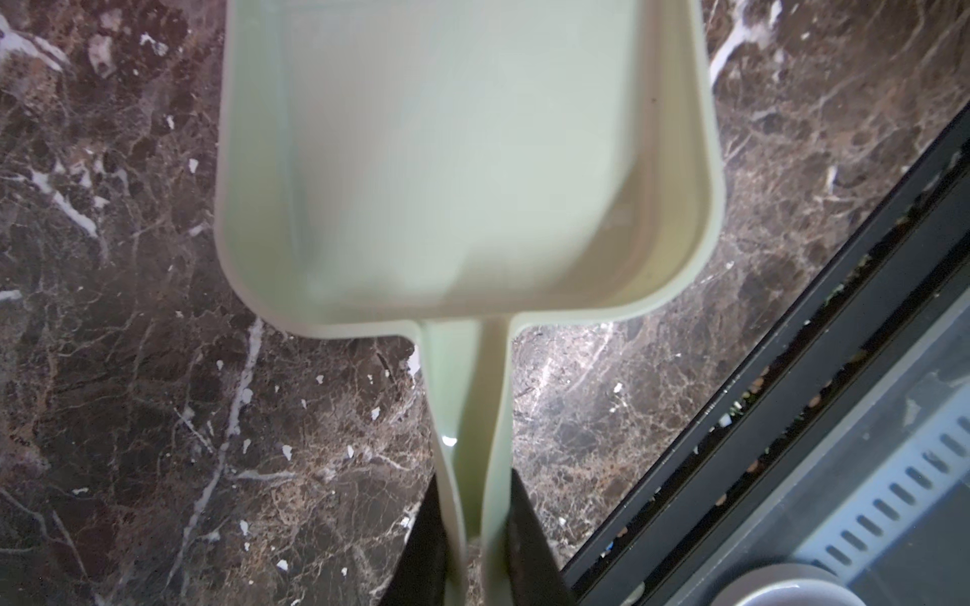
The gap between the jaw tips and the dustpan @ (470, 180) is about 3.3 in.
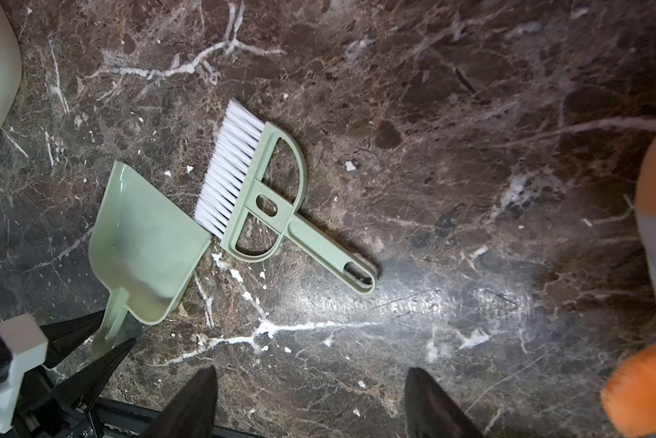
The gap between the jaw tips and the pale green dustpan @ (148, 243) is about 10.4 in.
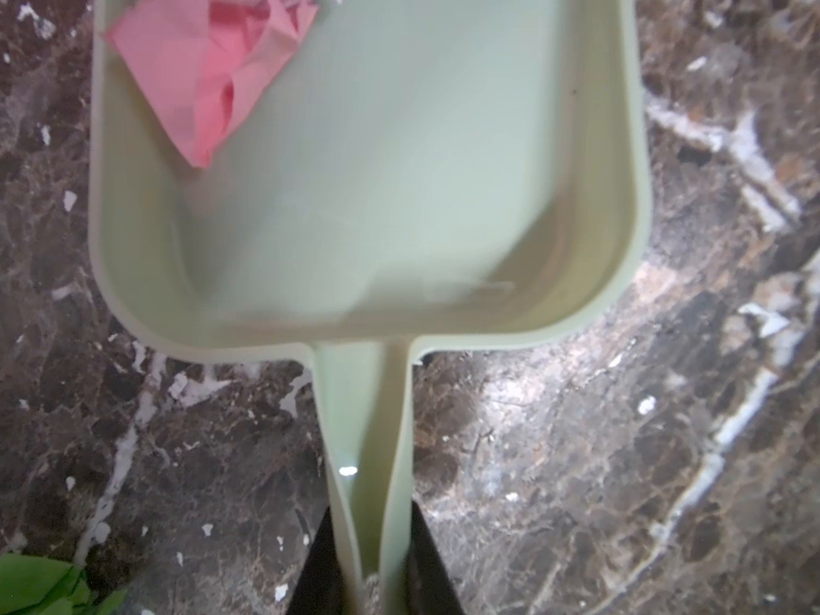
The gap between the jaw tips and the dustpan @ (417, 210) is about 3.1 in.
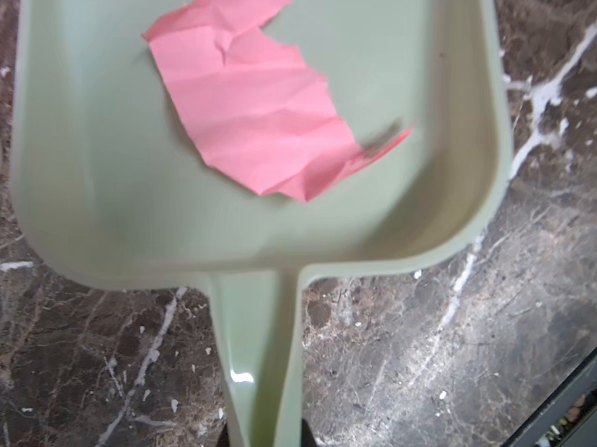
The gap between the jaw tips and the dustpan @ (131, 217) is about 2.9 in.
